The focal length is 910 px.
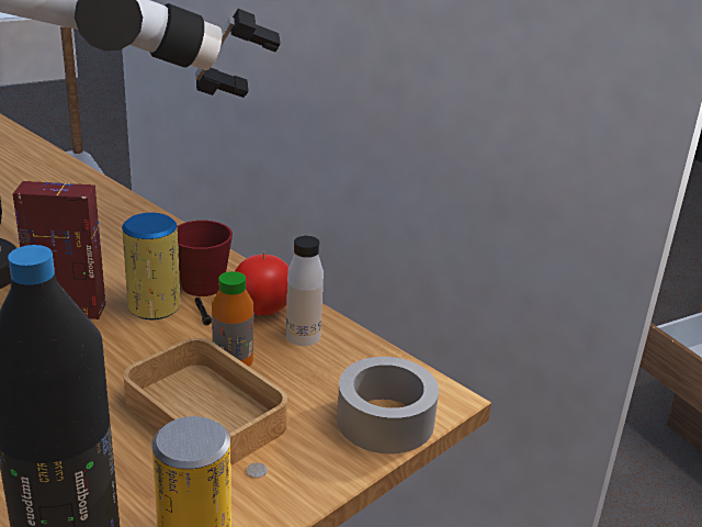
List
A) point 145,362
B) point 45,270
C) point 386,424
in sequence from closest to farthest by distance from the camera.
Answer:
1. point 45,270
2. point 386,424
3. point 145,362

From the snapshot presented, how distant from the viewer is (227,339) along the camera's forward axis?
1.037m

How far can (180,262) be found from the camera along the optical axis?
3.856ft

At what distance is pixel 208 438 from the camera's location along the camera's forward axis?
772 millimetres

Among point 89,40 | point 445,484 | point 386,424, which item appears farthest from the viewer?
point 445,484

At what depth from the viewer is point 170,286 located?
112.9 cm

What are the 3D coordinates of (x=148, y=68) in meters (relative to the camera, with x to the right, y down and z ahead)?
(-0.438, -0.421, 1.962)

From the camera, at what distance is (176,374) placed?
1042 mm

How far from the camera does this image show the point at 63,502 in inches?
27.97

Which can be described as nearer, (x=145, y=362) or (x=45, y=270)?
(x=45, y=270)

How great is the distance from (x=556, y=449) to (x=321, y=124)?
0.689 meters

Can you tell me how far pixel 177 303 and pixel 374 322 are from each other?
60.5 centimetres

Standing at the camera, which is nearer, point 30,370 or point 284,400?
point 30,370

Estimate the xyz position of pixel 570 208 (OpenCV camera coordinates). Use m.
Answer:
(0.316, -0.080, 1.303)

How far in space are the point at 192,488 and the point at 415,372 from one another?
1.055 feet

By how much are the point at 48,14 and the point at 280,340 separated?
47.3 cm

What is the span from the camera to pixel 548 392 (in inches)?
56.84

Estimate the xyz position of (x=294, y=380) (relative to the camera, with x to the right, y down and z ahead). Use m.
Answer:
(-0.065, 0.135, 1.051)

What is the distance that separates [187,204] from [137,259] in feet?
3.096

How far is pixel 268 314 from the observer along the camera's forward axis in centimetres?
115.1

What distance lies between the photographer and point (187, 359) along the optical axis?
1051 mm

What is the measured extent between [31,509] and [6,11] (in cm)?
61.0
